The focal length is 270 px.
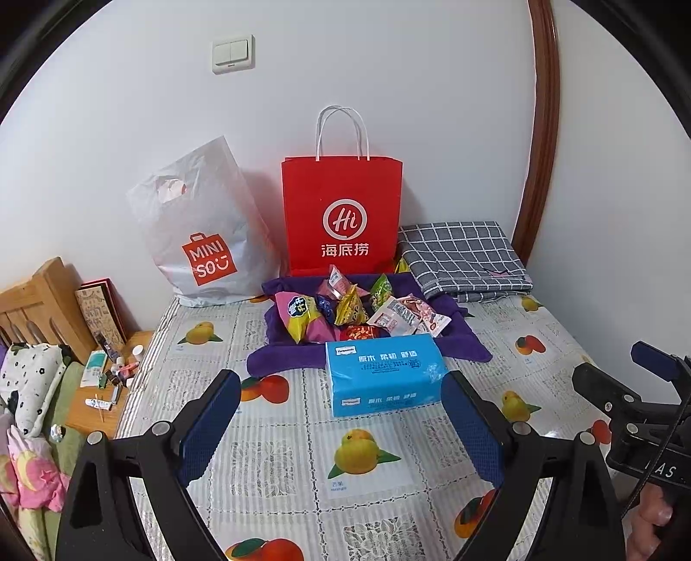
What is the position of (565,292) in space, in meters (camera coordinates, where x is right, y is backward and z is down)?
(0.643, -0.557, -0.021)

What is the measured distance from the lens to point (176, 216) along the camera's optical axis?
0.379 m

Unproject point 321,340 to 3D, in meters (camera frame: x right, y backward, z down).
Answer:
(-0.031, -0.423, 0.065)

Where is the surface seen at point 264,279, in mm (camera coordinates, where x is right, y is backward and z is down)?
(-153, -522, -41)

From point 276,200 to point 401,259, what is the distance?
1.022 feet

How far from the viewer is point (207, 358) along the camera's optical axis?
1.291 feet

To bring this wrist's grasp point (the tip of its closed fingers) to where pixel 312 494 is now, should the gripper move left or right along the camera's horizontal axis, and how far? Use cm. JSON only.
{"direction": "left", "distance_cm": 3.1}

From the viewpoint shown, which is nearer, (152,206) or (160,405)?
(160,405)

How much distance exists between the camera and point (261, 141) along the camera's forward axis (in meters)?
0.463

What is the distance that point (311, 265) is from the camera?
1.776 ft

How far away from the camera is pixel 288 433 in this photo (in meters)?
0.300

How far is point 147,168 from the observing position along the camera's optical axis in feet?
1.412

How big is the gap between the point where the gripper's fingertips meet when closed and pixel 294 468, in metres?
0.212

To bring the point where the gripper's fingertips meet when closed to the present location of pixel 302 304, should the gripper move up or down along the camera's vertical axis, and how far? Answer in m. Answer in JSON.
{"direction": "up", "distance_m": 0.026}

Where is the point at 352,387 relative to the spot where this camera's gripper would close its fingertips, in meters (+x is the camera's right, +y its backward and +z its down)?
(0.014, -0.170, 0.068)

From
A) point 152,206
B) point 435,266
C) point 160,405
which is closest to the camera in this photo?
point 160,405

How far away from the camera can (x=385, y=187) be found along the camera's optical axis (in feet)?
1.529

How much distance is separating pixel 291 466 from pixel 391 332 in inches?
10.29

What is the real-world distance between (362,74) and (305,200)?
31.1 cm

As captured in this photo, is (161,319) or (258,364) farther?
(161,319)

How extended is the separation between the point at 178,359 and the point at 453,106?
2.558ft

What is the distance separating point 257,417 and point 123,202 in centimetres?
59.9

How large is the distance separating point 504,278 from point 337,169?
1.471 feet

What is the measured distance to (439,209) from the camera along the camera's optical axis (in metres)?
0.625

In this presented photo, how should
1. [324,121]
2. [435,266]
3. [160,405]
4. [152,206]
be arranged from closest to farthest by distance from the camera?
[160,405]
[152,206]
[324,121]
[435,266]

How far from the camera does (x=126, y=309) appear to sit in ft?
2.073

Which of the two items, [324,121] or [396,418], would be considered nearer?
[396,418]
